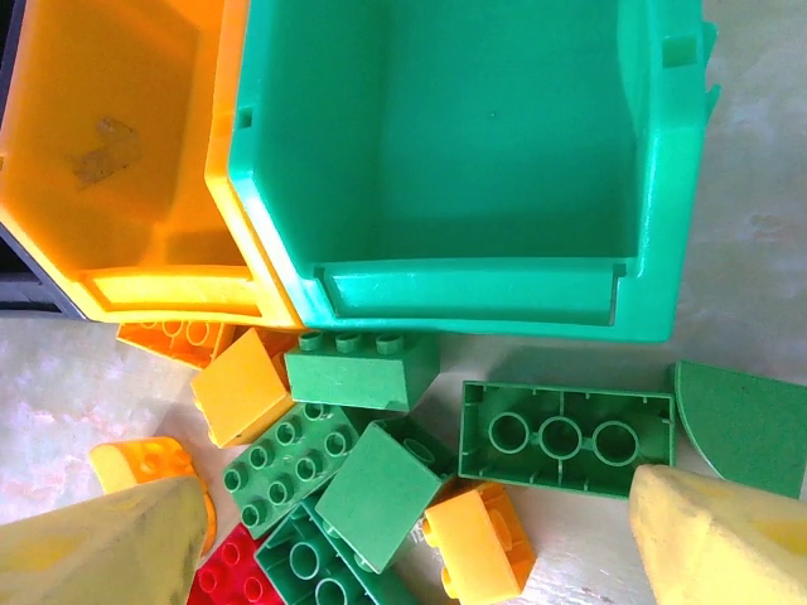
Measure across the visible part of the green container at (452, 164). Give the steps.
Physical size ≈ 12.1 cm
Opposite edges: (231, 154), (696, 171)
Apparent size = sqrt((696 - 231)^2 + (171 - 154)^2) = 465 px
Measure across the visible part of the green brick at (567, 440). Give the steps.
Physical size ≈ 3.1 cm
Opposite edges: (564, 490), (571, 389)
Apparent size = sqrt((571 - 564)^2 + (490 - 389)^2) = 101 px
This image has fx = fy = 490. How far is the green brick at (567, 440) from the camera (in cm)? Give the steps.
Depth = focal length * physical size / apparent size = 490 * 3.1 / 101 = 15.0 cm
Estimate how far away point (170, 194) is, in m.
0.258
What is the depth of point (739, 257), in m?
0.159
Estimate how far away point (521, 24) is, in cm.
19.8
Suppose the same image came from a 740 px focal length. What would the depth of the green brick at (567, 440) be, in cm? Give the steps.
Depth = focal length * physical size / apparent size = 740 * 3.1 / 101 = 22.7 cm
